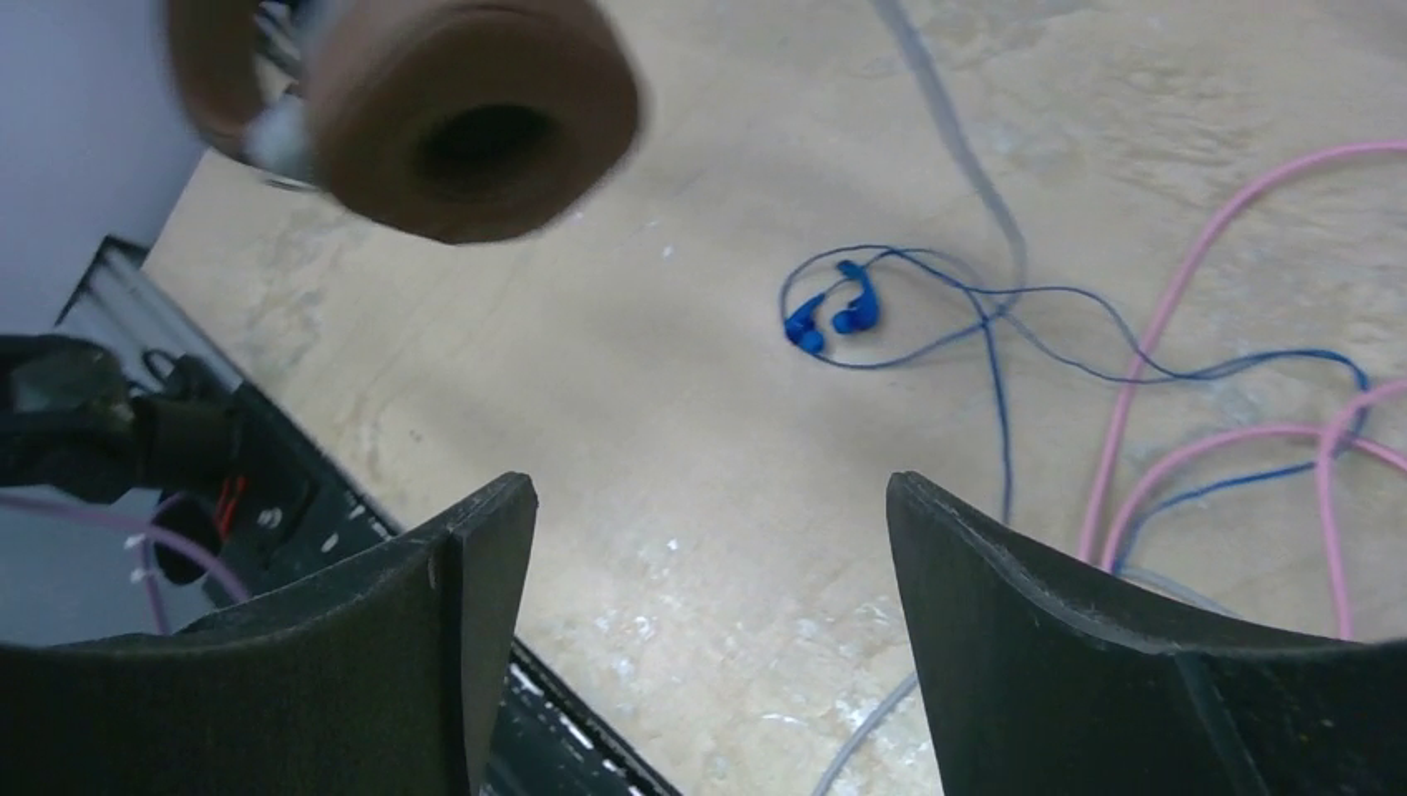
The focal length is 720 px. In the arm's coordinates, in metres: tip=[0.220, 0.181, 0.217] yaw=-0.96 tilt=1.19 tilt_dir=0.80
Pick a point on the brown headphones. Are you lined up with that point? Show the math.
Brown headphones: pixel (472, 100)
Where the gripper would land if it went straight down: (898, 543)
Error right in the image ~ -0.041 m
Error up in the image ~ 0.082 m
Image right, in the arm's axes = (cos(yaw), sin(yaw)) = (cos(-0.96), sin(-0.96)) = (0.574, -0.819)
Image up, in the arm's axes = (-sin(yaw), cos(yaw)) = (0.819, 0.574)
Move = error right * image right + error up * image up = -0.041 * (0.574, -0.819) + 0.082 * (0.819, 0.574) = (0.044, 0.081) m
New position = tip + move = (0.220, 0.181) + (0.044, 0.081) = (0.264, 0.262) m
Distance to move = sqrt(0.044**2 + 0.081**2) = 0.092 m
Lined up (within 0.02 m)? 0.092 >= 0.02, so no
